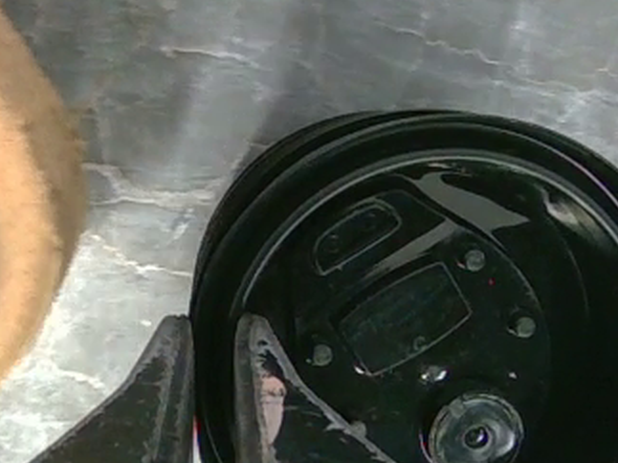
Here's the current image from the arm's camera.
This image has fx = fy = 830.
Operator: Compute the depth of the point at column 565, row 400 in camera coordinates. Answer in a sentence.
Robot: Along the camera's viewing axis, the point at column 565, row 400 is 16.2cm out.
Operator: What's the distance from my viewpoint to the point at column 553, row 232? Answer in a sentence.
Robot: From the viewpoint of this photo, the point at column 553, row 232 is 15.7cm away.
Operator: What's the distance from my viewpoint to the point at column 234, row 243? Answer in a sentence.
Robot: The point at column 234, row 243 lies at roughly 13.7cm from the camera.
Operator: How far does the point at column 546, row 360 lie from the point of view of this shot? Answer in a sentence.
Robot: The estimated depth of the point at column 546, row 360 from the camera is 16.2cm.
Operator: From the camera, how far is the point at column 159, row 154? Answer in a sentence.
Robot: Along the camera's viewing axis, the point at column 159, row 154 is 21.3cm out.
